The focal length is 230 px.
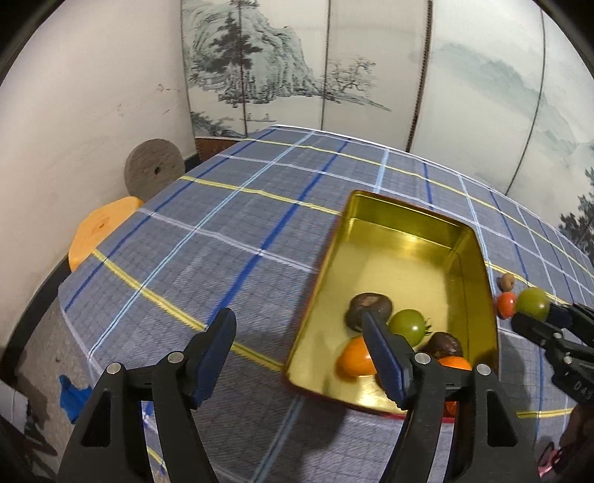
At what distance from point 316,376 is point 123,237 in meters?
0.323

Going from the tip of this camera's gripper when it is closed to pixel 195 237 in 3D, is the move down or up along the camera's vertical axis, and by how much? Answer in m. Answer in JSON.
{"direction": "up", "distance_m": 0.053}

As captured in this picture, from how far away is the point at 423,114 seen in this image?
0.650m

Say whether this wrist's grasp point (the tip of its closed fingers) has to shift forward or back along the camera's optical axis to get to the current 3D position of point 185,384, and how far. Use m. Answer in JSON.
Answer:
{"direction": "back", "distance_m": 0.069}

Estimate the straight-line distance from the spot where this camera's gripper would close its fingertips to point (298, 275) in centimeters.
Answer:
11.0

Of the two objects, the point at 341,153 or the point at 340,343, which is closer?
the point at 340,343

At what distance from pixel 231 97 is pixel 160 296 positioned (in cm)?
136.5

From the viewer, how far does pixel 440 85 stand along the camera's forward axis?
1.762 feet

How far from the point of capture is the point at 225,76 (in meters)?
1.019

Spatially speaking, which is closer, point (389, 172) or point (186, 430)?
point (186, 430)

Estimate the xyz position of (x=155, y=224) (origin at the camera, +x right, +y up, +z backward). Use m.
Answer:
(-0.213, 0.041, -0.295)

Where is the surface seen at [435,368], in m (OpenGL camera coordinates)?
(0.050, -0.043, -0.064)

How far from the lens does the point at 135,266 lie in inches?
9.44

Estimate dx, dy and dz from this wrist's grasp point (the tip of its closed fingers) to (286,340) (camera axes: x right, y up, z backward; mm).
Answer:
(-9, -44, -60)

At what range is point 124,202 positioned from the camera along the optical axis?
0.614m

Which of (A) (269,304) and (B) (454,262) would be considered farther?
(B) (454,262)

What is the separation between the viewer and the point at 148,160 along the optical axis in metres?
1.157

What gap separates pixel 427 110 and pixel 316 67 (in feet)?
1.905

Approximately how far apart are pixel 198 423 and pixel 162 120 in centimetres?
169.5

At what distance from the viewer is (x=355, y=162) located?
0.439 meters

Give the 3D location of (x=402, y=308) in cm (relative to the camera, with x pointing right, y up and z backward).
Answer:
(10.9, -5.9, -21.3)

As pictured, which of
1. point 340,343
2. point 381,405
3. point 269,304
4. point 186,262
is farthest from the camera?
point 186,262

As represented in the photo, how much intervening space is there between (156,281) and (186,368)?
0.201 m

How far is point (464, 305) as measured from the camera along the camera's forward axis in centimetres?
21.0

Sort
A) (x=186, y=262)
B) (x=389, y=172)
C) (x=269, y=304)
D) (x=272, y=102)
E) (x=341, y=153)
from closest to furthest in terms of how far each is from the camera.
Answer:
1. (x=269, y=304)
2. (x=186, y=262)
3. (x=389, y=172)
4. (x=341, y=153)
5. (x=272, y=102)

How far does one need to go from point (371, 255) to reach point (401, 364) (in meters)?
0.202

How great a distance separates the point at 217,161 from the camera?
43.1 centimetres
